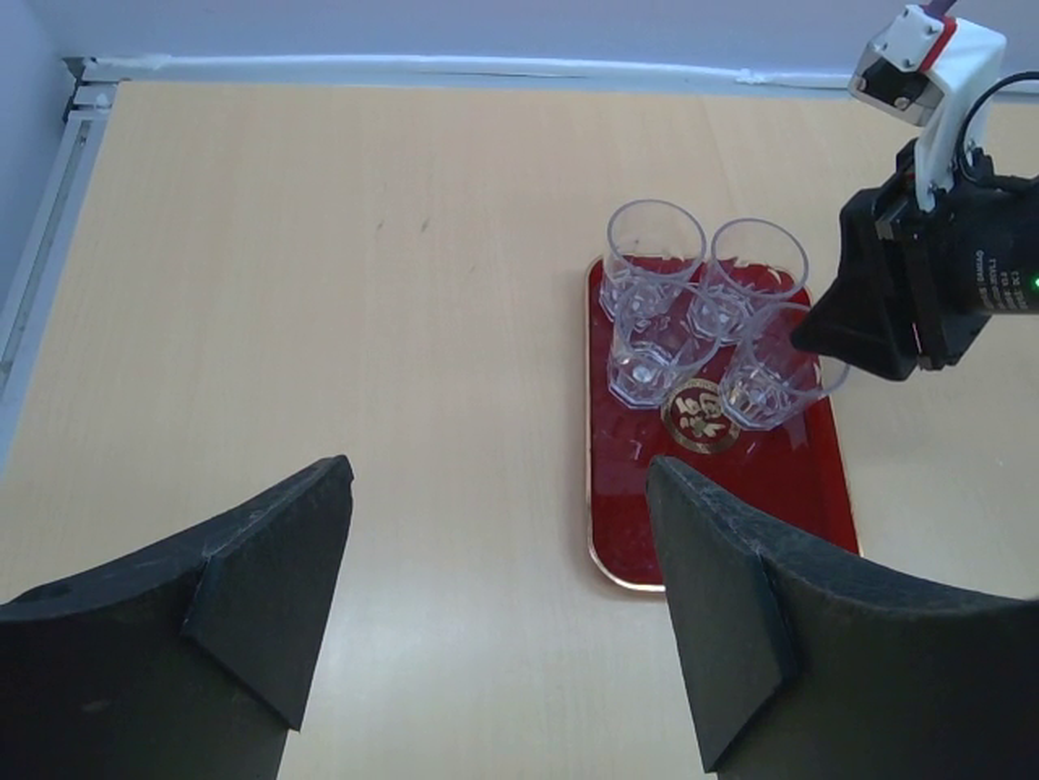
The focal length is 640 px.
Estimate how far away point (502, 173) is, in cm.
50.6
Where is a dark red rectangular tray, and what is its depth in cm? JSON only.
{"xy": [784, 470], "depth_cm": 40.6}
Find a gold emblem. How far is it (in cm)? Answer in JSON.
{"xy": [694, 421], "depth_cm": 41.7}
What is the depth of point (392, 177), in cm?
49.5
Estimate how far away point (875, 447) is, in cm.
42.3
